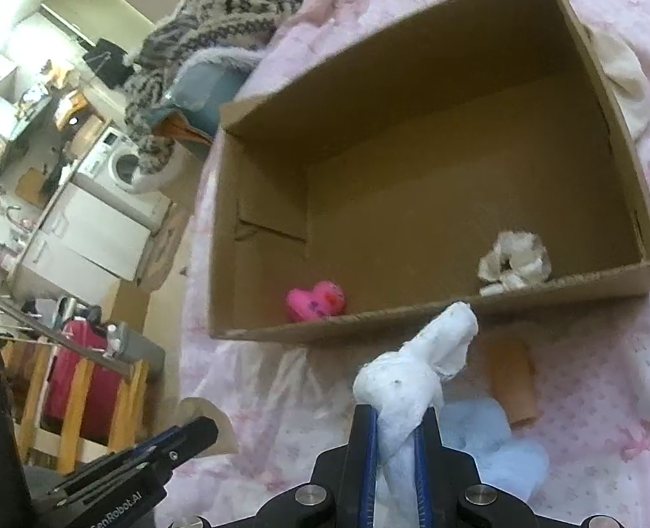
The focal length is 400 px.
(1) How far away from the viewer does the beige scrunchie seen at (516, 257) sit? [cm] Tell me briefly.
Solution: Roughly 20.1cm from the viewpoint.
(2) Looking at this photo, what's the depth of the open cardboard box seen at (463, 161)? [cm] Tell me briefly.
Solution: 28.1cm from the camera.
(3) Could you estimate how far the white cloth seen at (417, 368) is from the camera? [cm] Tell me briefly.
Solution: Estimated at 12.3cm.
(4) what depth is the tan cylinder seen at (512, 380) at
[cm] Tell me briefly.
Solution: Estimated at 19.9cm.
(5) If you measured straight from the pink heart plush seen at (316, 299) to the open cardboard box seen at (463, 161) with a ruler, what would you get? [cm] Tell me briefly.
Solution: Somewhere around 15.6cm.
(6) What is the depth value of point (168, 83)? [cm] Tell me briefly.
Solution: I'd estimate 71.9cm.
